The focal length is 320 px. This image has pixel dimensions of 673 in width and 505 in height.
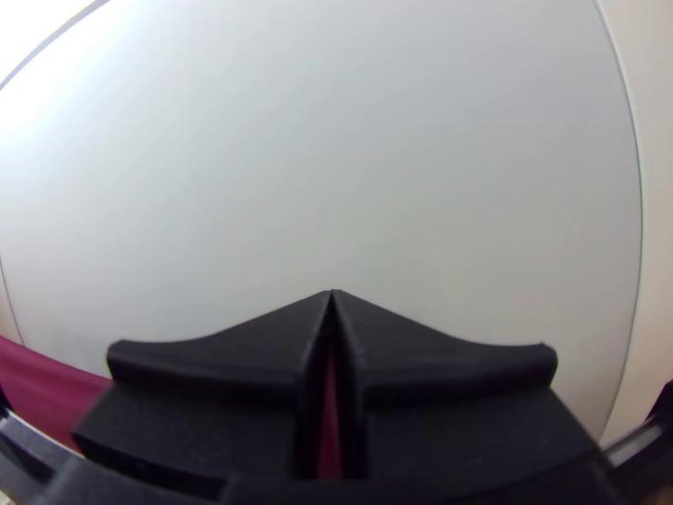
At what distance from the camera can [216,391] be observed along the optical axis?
0.127 feet

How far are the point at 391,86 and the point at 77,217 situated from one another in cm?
72.4

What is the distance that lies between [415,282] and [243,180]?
33.1 centimetres

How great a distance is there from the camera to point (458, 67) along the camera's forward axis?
43.8cm

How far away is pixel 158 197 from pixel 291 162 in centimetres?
26.8

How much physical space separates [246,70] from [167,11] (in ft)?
0.873

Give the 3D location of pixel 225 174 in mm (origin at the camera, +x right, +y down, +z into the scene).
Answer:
(-188, -129, 510)

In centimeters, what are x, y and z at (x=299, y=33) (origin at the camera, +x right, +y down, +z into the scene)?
(-6.3, -36.8, 45.0)

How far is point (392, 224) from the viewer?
1.646 feet

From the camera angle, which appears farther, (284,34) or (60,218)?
(60,218)

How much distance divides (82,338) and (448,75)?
40.04 inches

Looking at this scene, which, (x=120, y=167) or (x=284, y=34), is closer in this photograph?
(x=284, y=34)

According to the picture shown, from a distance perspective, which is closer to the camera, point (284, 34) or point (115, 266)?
point (284, 34)

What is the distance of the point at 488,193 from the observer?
47.7 cm

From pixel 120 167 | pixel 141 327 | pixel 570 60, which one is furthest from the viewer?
pixel 141 327

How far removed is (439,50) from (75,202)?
82.1 centimetres

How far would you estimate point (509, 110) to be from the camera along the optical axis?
44.3 cm

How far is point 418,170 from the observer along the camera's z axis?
1.577 feet

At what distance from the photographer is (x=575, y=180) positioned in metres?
0.454

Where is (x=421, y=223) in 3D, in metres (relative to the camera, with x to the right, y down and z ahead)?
(0.134, -0.045, 0.497)

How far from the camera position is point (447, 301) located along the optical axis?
1.704 ft

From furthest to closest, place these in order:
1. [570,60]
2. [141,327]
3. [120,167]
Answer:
[141,327], [120,167], [570,60]

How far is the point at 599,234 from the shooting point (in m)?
0.467
